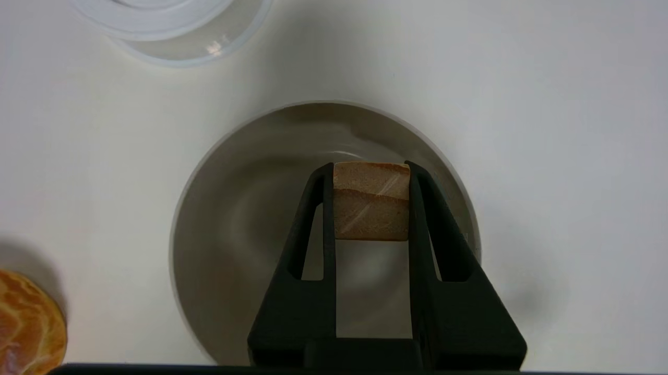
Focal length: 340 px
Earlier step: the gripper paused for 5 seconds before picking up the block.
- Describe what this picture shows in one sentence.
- A black gripper holds a light-brown block over a beige-grey bowl on a white surface, with a clear plastic container and a golden-brown, shiny bun-like item partly in view.
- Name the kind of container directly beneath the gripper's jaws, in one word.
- Bowl
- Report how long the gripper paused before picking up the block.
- The gripper paused for 5 seconds.
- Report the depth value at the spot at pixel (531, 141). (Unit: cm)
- Close to 19.7 centimetres.
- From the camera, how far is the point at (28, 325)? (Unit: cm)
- Depth: 15.3 centimetres.
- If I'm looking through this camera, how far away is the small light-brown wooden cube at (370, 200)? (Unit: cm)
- Looks like 12.3 centimetres.
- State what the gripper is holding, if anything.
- A light-brown wooden block
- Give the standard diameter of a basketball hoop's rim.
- 18 inches (about 46 cm)
